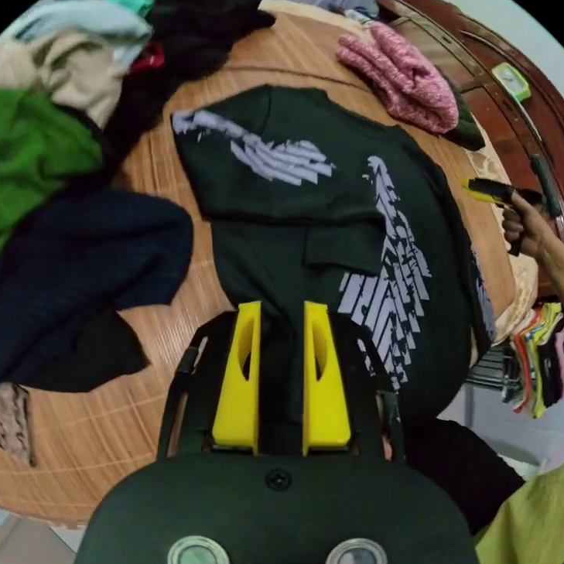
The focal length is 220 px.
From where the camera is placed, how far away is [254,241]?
1.091ft

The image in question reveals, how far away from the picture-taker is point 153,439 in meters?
0.23

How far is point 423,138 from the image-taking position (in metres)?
0.51

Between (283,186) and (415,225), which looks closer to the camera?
(283,186)

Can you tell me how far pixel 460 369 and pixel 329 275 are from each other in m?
0.46

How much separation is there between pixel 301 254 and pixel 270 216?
0.260 feet

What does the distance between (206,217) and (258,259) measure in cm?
10.4

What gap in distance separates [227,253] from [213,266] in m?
0.03

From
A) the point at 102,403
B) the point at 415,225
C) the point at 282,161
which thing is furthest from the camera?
the point at 415,225

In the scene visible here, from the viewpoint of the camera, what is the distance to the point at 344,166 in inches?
15.75

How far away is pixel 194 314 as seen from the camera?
290 mm

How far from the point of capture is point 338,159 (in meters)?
0.40

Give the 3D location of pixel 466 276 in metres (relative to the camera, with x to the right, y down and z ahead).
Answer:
(0.498, -0.032, 0.462)

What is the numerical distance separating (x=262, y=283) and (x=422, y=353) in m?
0.37

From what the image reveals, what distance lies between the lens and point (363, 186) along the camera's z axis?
40.8 centimetres

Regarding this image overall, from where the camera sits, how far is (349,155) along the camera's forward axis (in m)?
0.41

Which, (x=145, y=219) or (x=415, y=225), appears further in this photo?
(x=415, y=225)

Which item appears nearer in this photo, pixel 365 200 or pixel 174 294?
pixel 174 294

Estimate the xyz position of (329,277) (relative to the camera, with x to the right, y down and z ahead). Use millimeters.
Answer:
(80, -9, 359)

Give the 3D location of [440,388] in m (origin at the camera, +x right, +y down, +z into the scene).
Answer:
(0.384, 0.241, 0.393)

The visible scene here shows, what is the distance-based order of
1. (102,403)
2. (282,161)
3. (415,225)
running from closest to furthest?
(102,403) → (282,161) → (415,225)

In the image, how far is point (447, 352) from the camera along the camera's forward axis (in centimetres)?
41.6

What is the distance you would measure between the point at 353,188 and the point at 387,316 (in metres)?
0.26
